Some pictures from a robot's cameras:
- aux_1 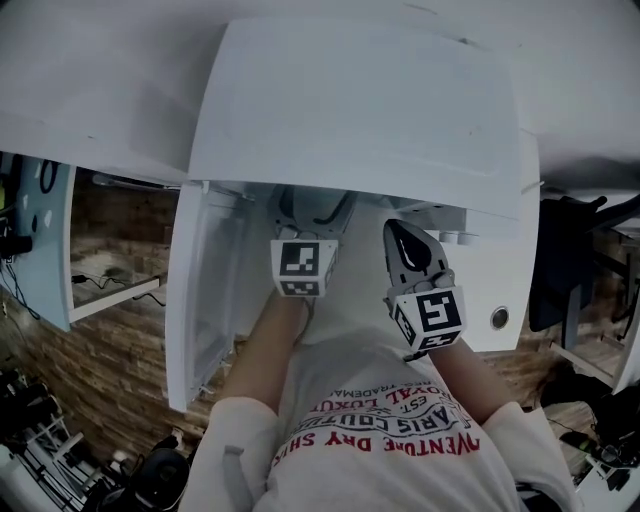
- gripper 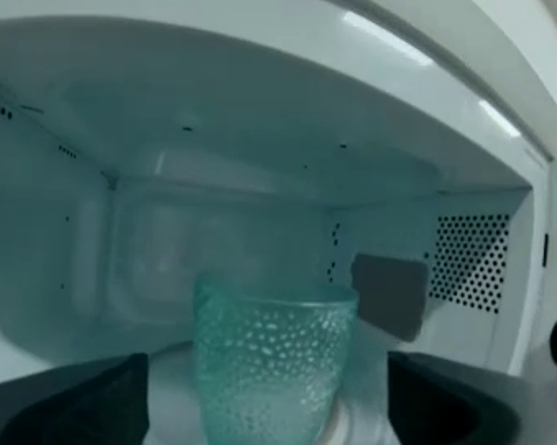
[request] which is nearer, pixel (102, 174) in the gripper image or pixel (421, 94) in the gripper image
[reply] Pixel (421, 94) in the gripper image
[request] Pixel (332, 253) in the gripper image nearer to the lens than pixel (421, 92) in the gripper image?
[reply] No
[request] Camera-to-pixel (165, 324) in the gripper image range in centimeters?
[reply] Around 26.9 cm
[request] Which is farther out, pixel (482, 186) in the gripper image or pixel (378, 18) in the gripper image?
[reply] Pixel (482, 186) in the gripper image
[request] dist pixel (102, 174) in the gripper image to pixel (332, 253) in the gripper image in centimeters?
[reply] Around 28.6 cm
